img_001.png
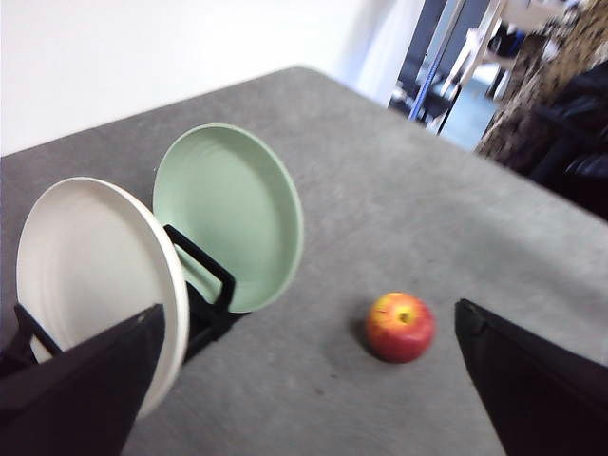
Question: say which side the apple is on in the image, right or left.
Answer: right

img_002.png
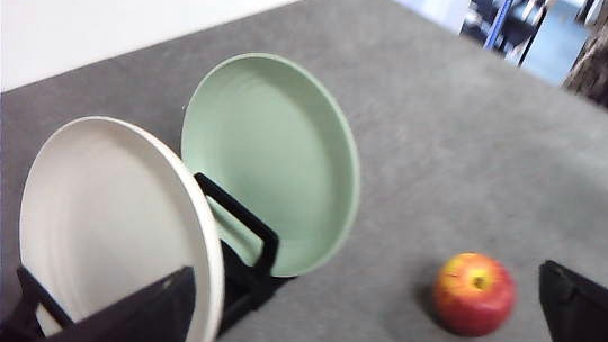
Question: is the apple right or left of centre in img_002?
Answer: right

